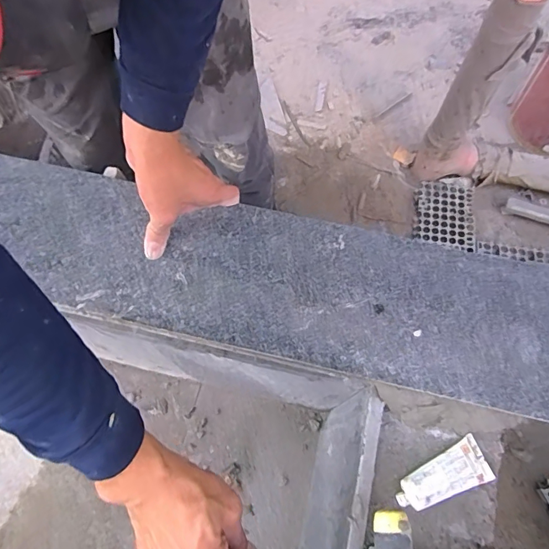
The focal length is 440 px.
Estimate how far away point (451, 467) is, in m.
0.420
